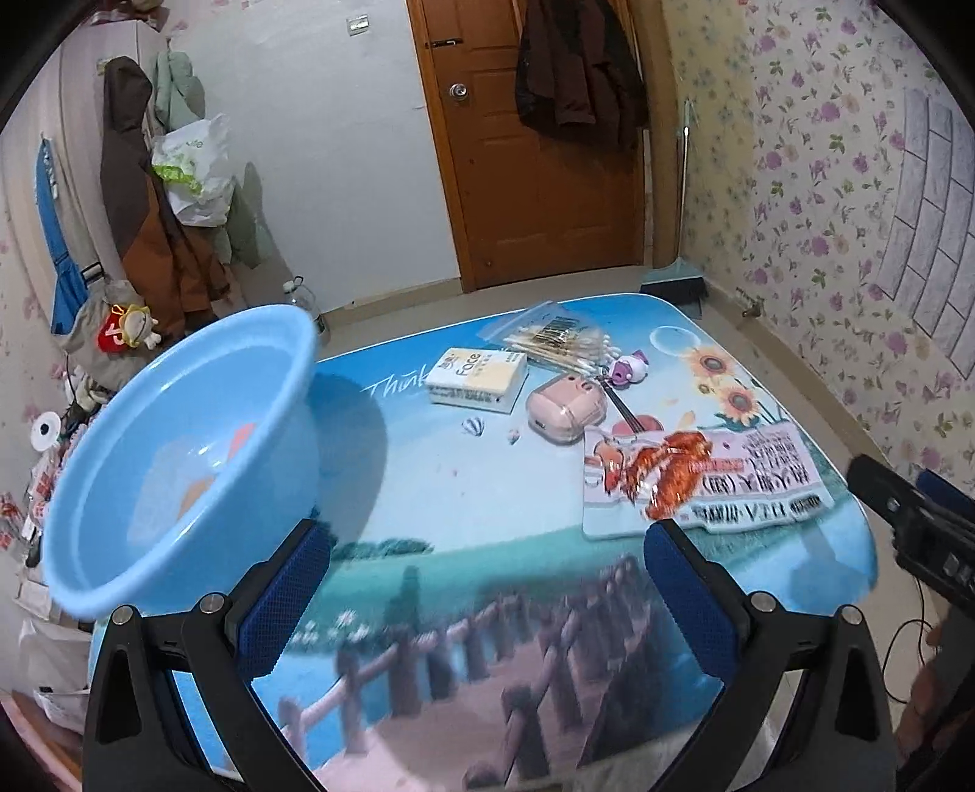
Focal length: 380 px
### Which has more distance from the camera: the pink earbud case or the small pig charm?
The small pig charm.

### Which is the more distant of the tissue pack and the picture-printed table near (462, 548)?
The tissue pack.

### The wooden door and the light blue plastic basin: which is further from the camera?
The wooden door.

### What is the length of the tissue pack at its widest or tallest, whichever is longer? I need it in centimetres.
6.9 centimetres.

